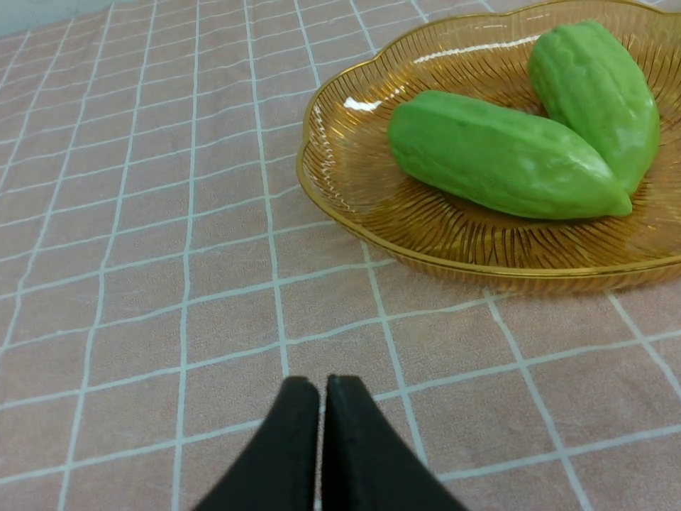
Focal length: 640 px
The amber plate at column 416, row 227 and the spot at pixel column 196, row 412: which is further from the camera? amber plate at column 416, row 227
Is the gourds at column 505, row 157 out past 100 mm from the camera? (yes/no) yes
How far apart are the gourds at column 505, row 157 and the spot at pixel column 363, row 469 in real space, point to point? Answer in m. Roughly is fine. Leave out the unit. 0.24
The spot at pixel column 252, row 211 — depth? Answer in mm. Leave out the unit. 369
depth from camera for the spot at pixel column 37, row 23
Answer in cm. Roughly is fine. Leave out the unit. 70
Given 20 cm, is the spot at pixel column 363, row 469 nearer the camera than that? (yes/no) yes
